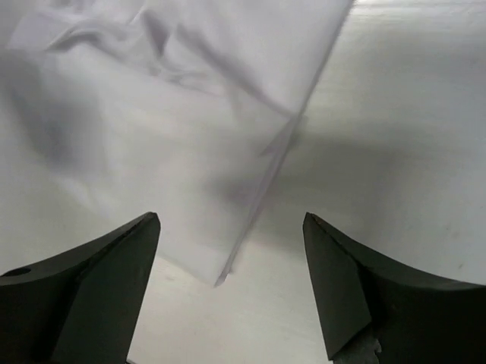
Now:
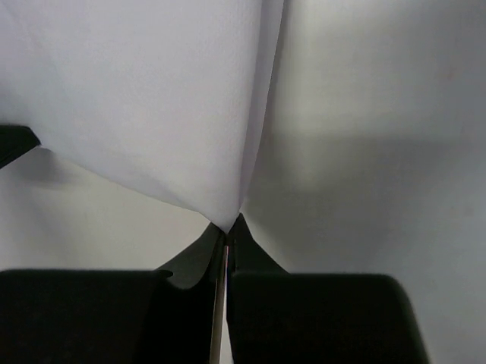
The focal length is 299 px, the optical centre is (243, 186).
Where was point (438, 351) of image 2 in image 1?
out of view
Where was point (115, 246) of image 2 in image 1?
hidden
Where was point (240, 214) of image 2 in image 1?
on the gripper
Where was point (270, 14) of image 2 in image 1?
[246, 214]
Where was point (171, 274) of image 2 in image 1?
on the gripper
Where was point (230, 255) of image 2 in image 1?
on the gripper
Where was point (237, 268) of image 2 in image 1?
on the gripper
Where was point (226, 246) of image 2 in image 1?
on the gripper
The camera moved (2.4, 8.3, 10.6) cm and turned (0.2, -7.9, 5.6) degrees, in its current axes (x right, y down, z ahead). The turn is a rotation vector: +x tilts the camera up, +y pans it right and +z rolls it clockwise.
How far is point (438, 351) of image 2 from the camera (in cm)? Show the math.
In image 1: out of view, so can't triangulate
Depth ≈ 15.5 cm
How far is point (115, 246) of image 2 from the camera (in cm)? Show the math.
In image 1: hidden, so can't triangulate
Depth ≈ 26.4 cm
